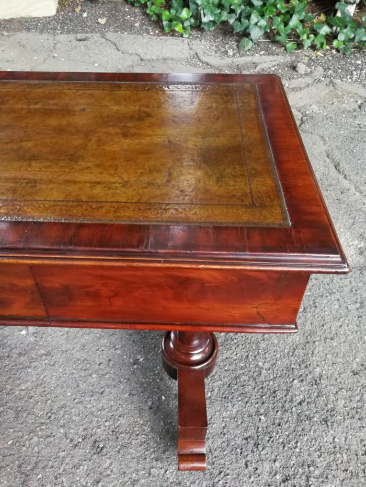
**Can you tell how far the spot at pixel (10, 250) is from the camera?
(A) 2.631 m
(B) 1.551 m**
B

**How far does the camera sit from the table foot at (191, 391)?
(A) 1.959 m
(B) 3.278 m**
A

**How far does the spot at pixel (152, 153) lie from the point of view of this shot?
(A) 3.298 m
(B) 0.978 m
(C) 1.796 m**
C

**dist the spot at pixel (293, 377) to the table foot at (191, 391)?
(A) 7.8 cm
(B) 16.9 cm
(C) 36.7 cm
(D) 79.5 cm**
C

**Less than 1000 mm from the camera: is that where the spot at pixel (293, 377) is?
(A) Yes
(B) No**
B

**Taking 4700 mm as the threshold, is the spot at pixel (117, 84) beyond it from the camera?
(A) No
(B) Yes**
A

